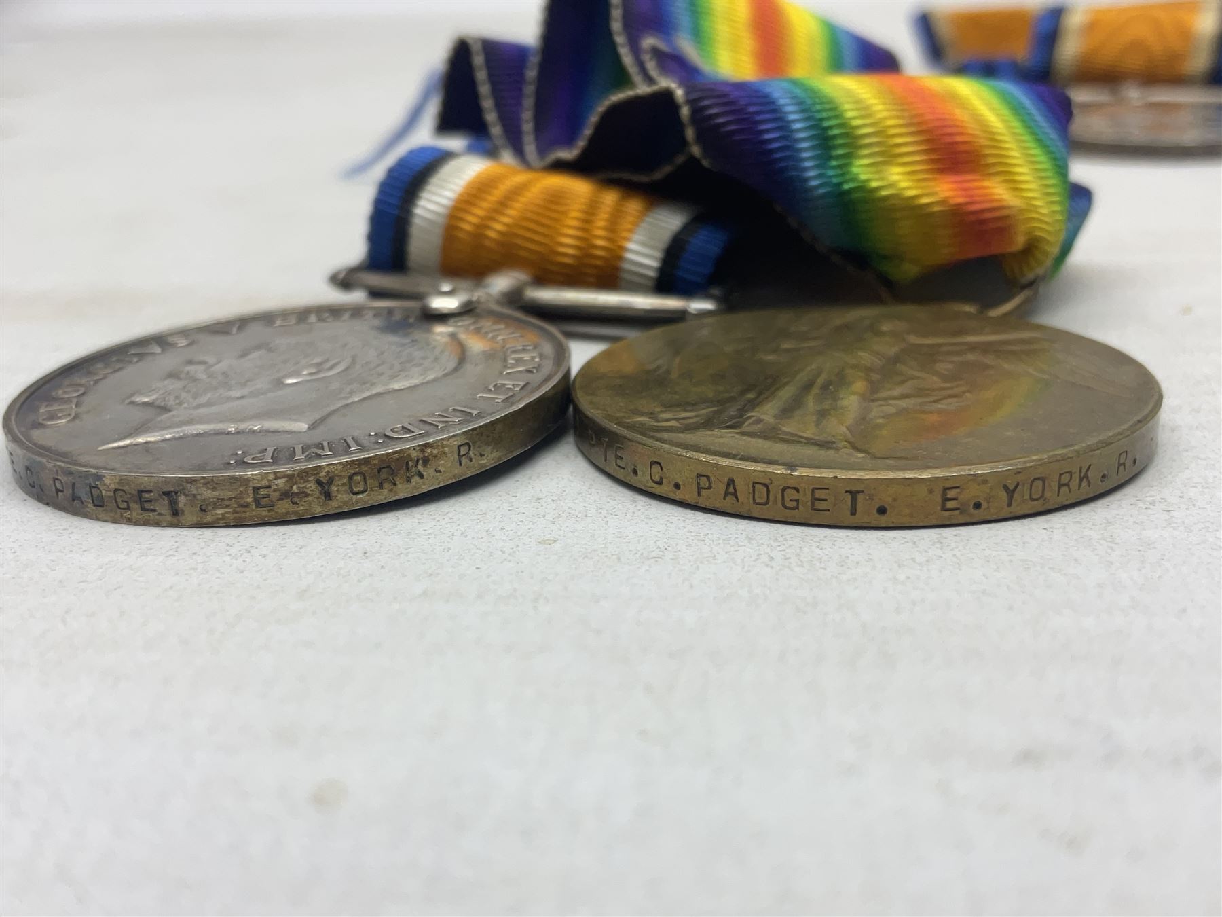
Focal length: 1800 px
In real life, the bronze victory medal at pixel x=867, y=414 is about 36 millimeters long.
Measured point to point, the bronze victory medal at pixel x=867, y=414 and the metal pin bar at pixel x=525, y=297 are 40 millimeters apart.
